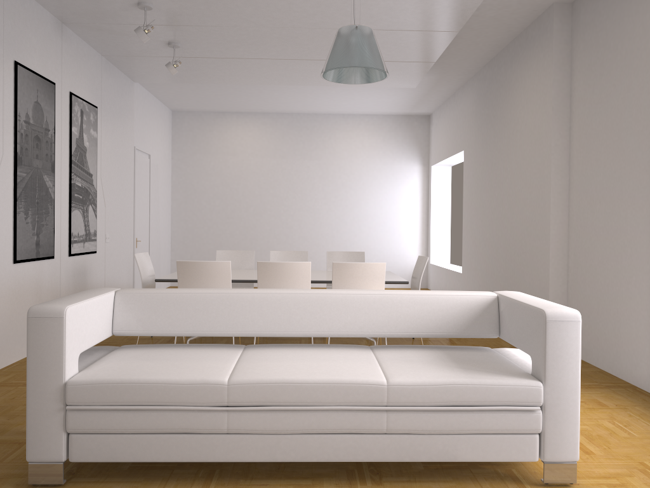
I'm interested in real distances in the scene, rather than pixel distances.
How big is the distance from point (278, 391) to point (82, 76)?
519cm

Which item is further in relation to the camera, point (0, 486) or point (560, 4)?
point (560, 4)

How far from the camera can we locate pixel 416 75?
25.3 ft

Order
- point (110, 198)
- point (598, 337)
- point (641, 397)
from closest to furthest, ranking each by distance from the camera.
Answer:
point (641, 397) → point (598, 337) → point (110, 198)

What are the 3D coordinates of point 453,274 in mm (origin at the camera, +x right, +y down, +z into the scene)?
(2146, 700, 9397)

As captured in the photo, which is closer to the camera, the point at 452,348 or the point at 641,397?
the point at 452,348

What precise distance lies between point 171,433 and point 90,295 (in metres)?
0.89

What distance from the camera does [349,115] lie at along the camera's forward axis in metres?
11.3

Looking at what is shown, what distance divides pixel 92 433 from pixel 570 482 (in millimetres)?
2280

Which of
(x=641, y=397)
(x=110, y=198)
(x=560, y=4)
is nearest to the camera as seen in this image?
(x=641, y=397)

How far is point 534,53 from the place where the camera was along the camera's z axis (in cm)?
609

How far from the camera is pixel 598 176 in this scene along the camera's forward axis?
508 cm

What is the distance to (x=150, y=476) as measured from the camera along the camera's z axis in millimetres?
2762

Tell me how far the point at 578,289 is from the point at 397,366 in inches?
129

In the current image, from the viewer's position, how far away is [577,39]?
18.1ft

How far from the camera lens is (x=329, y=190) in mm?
11352

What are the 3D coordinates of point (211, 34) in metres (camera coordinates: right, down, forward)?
(-1.25, -2.16, 6.17)

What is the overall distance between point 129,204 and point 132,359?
5585 mm

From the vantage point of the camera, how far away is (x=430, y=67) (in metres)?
7.35

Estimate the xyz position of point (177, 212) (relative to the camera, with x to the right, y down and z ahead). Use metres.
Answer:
(-2.95, -0.39, 11.27)

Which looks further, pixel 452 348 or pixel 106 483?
pixel 452 348

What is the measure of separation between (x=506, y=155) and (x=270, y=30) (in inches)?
126

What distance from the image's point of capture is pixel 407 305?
3.30 m
